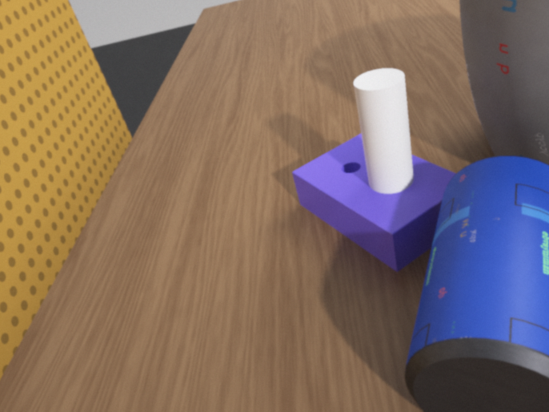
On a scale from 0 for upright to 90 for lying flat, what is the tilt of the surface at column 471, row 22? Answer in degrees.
Approx. 2 deg.
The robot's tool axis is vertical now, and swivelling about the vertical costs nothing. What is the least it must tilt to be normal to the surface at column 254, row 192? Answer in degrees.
Approx. 0 deg.
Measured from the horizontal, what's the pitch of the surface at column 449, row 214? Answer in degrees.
Approx. 49 deg.
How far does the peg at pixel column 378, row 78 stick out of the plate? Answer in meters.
Approx. 0.069 metres.
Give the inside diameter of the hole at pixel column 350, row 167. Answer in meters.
Approx. 0.013 metres.
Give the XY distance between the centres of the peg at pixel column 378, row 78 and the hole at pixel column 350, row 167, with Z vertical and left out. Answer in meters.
Approx. 0.033 metres.
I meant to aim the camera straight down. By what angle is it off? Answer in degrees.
Approx. 55 deg.
